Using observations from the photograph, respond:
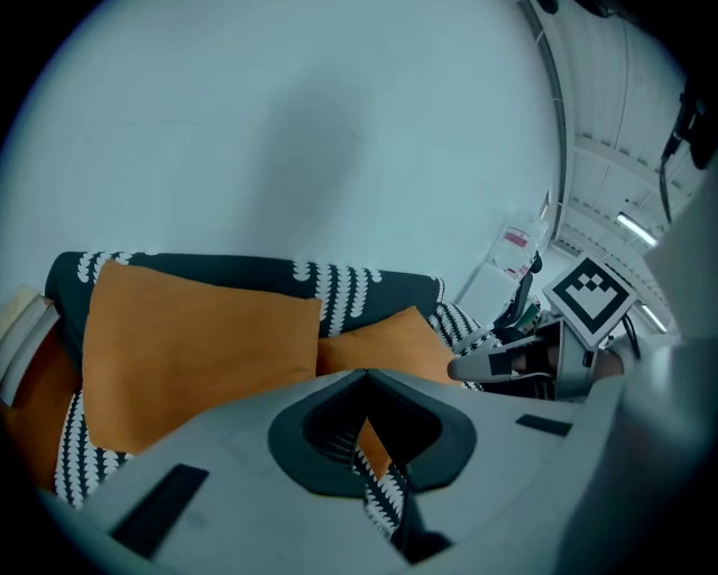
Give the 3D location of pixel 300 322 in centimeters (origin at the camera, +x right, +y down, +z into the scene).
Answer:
(-12.7, 7.4, 34.5)

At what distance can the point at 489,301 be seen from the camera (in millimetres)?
1017

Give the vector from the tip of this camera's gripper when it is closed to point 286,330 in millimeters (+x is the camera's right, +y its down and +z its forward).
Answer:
(-154, 31, 207)

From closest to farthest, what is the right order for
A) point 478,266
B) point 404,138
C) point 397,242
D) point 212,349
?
point 212,349 < point 404,138 < point 397,242 < point 478,266

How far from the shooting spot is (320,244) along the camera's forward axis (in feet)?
1.544

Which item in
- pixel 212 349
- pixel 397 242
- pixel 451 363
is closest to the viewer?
pixel 451 363

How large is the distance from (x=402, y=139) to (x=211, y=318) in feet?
2.075

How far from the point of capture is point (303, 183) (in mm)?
357

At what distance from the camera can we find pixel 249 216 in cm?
33.8

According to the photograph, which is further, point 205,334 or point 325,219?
point 325,219

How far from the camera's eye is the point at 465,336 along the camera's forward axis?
73.0 centimetres

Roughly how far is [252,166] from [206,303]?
296 millimetres

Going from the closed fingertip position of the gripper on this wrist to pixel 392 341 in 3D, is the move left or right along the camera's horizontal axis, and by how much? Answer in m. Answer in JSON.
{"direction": "right", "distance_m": 0.090}

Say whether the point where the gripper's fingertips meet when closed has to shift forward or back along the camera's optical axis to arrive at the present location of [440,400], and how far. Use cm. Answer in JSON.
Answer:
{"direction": "back", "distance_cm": 4.2}

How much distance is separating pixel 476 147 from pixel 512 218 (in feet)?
2.280

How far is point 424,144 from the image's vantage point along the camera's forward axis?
42.3 cm

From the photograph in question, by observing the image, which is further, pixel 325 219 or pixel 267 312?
pixel 325 219

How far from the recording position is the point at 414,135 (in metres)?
0.394

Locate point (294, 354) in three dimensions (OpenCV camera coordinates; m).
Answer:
(-0.128, 0.130, 0.308)

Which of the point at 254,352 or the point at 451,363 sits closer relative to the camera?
the point at 451,363

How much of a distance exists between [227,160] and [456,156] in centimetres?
72.5

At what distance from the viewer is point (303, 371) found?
0.306 metres

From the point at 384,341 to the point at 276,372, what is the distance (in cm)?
31.5

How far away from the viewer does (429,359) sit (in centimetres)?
48.7

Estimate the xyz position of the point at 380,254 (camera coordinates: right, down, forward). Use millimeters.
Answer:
(76, -123, 600)

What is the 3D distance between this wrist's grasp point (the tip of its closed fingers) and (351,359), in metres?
0.322

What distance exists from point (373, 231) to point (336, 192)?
177 millimetres
